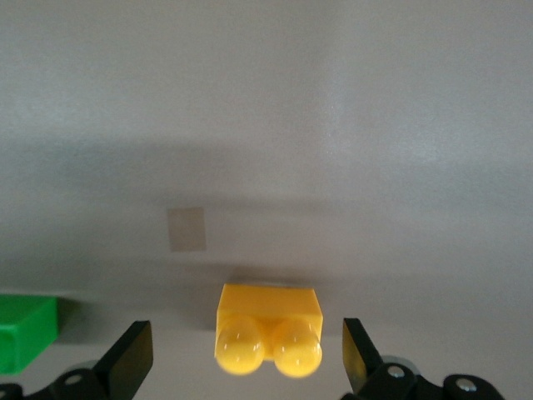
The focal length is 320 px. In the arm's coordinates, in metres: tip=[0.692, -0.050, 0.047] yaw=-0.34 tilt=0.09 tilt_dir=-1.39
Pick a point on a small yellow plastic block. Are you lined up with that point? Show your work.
Small yellow plastic block: at (265, 322)
Where the gripper would land: (250, 279)
Gap right in the picture ~ 0.010 m
Gap up in the picture ~ -0.012 m
Picture right, in the arm's axes = (cos(yaw), sin(yaw)) = (cos(-0.34), sin(-0.34)) = (0.943, -0.333)
Picture up, in the arm's axes = (-sin(yaw), cos(yaw)) = (0.333, 0.943)
Move = gap right * picture right + gap up * picture up = 0.010 * (0.943, -0.333) + (-0.012) * (0.333, 0.943) = (0.005, -0.015) m
New position = tip + move = (0.692, -0.050) + (0.005, -0.015) = (0.697, -0.065) m
Distance to move = sqrt(0.005**2 + (-0.015)**2) = 0.016 m
Lined up (within 0.02 m)? 0.016 < 0.02, so yes
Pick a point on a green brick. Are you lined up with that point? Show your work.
Green brick: at (28, 317)
Where the gripper would land: (250, 279)
Gap right in the picture ~ -0.134 m
Gap up in the picture ~ -0.010 m
Picture right, in the arm's axes = (cos(yaw), sin(yaw)) = (cos(-0.34), sin(-0.34)) = (0.943, -0.333)
Picture up, in the arm's axes = (-sin(yaw), cos(yaw)) = (0.333, 0.943)
Move = gap right * picture right + gap up * picture up = -0.134 * (0.943, -0.333) + (-0.010) * (0.333, 0.943) = (-0.130, 0.035) m
New position = tip + move = (0.692, -0.050) + (-0.130, 0.035) = (0.562, -0.015) m
Distance to move = sqrt((-0.130)**2 + 0.035**2) = 0.135 m
Lined up (within 0.02 m)? 0.135 >= 0.02, so no
